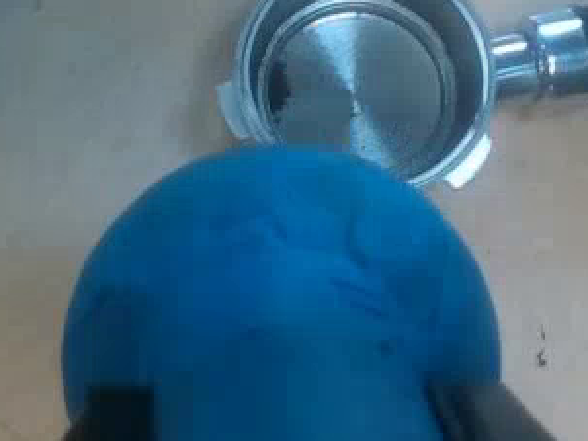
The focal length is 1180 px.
Can you tell how far the holder at (356, 86) is from the camera, in millimeters? Answer: 292 mm.
Estimate how far from the lens the blue tamper at (272, 301) is. Answer in millimeters. Answer: 109 mm.
What distance separates the holder at (356, 86) from the blue tamper at (272, 301), in millimeters? Answer: 188 mm.
Determine the additional camera distance of the surface at (389, 252) over the surface at (163, 402). Answer in millimeters. Answer: 21 mm.
Measure how far the surface at (84, 209) and the surface at (389, 252) are from each other. Answer in millimeters. Answer: 182 mm.
How do the surface at (84, 209) and the surface at (182, 268) compare, which is closer to the camera? Answer: The surface at (182, 268).
